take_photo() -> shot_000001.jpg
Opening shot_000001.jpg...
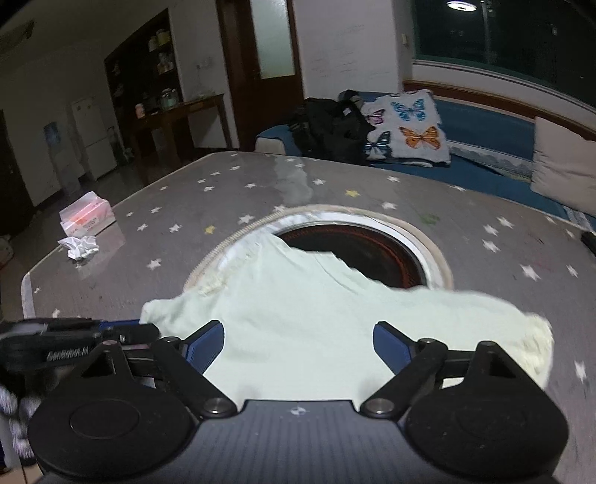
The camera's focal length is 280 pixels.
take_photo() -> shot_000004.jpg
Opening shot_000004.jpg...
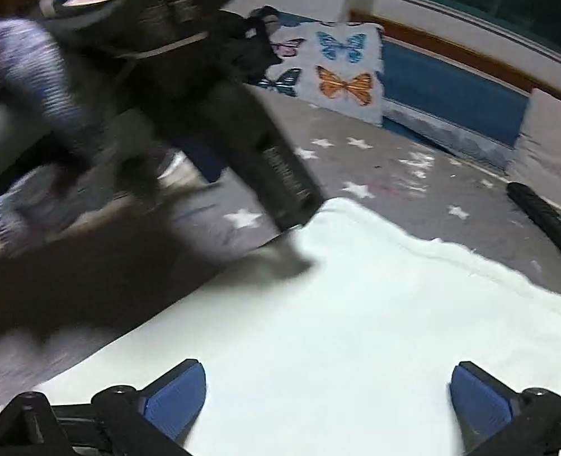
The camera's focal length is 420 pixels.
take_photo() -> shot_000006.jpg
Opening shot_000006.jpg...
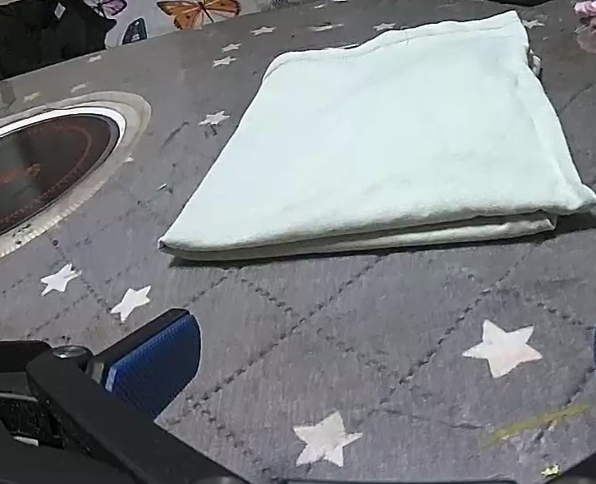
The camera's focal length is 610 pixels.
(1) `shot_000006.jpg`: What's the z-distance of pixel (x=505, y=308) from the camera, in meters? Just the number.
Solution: 0.213
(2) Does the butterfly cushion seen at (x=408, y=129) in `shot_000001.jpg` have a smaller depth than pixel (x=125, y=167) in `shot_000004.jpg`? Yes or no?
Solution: No
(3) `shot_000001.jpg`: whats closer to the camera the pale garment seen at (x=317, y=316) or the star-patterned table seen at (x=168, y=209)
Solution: pale garment
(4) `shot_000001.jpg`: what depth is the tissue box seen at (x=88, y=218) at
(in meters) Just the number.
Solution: 0.458
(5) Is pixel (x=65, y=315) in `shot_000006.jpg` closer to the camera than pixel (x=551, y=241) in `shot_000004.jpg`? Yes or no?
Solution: Yes
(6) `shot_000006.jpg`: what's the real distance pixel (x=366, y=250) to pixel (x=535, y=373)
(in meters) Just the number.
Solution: 0.100
